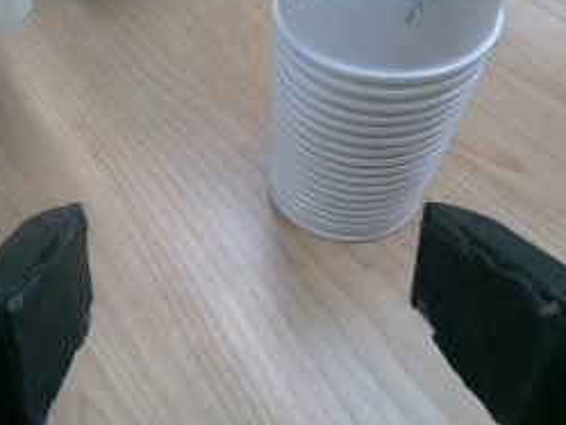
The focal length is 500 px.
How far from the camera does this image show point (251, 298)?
0.686ft

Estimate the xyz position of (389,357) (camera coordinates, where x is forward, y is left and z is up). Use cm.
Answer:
(19.9, -4.0, -5.6)

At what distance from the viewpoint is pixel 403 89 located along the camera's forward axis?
0.509 feet

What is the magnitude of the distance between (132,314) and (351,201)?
102mm

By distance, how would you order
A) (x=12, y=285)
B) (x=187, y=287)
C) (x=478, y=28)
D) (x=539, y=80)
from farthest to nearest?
(x=539, y=80)
(x=187, y=287)
(x=478, y=28)
(x=12, y=285)

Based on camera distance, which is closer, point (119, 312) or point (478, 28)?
point (478, 28)

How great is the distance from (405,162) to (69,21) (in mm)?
247

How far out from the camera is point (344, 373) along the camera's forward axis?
0.638 ft

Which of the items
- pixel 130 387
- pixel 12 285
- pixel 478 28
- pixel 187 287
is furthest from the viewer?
pixel 187 287

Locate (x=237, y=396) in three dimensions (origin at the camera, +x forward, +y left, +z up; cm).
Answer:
(18.7, 1.8, -7.0)

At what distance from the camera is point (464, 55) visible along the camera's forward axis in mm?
154

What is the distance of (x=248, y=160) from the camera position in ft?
0.82

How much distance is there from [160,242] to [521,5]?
0.27m

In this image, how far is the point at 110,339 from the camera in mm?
196

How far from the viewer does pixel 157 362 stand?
0.19 m

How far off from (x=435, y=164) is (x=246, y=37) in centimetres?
15.5

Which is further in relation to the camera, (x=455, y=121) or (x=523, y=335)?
(x=455, y=121)

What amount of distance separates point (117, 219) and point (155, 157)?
1.59 inches

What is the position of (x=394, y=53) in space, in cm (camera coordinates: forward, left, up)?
(14.5, -3.1, 4.5)

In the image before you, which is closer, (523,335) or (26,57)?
(523,335)

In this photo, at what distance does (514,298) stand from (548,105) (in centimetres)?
23.4

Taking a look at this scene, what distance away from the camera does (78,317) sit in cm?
8.8

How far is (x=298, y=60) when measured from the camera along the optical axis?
15.7cm
